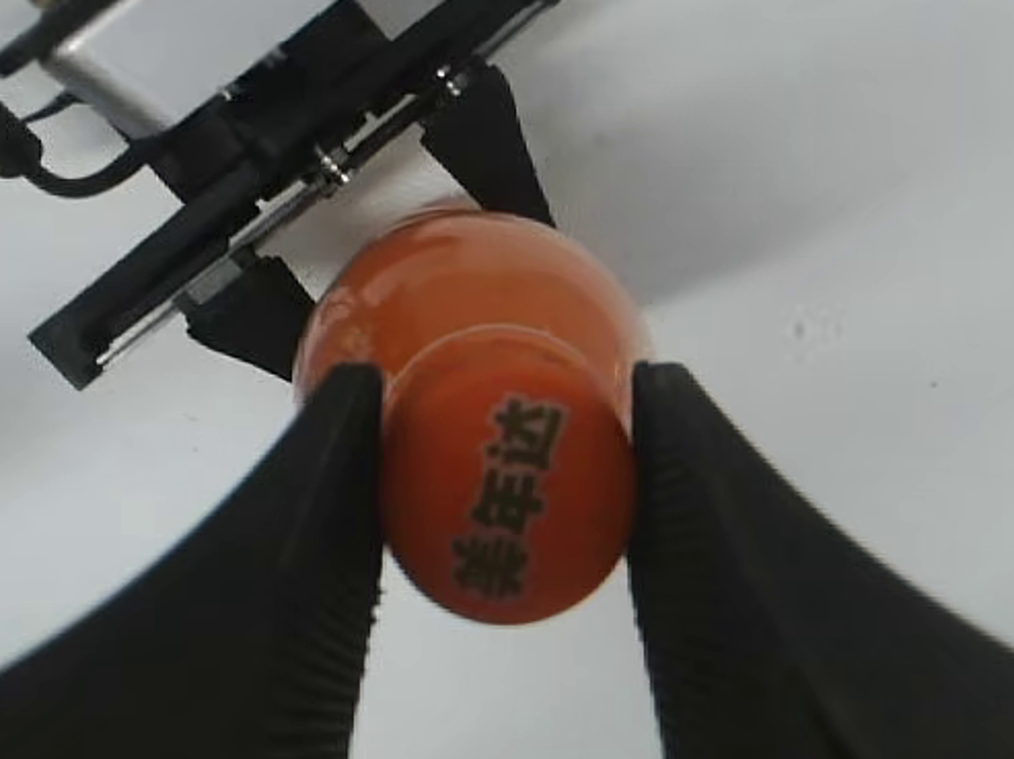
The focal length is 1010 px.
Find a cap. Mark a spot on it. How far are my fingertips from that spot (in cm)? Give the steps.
Where the fingertips would meet: at (511, 445), depth ≈ 12.1 cm
Cap: at (507, 488), depth ≈ 10.9 cm
Forward = object depth − fingertip depth = 10.9 − 12.1 = -1.2 cm
Right of the fingertips ≈ 0.0 cm
Down from the fingertips ≈ 0.2 cm
Straight-line distance = √(forward² + right² + down²) = √((-1.2)² + 0.0² + 0.2²) = 1.2 cm
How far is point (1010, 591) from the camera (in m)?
0.351
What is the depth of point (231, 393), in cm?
33.4
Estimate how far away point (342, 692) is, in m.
0.094
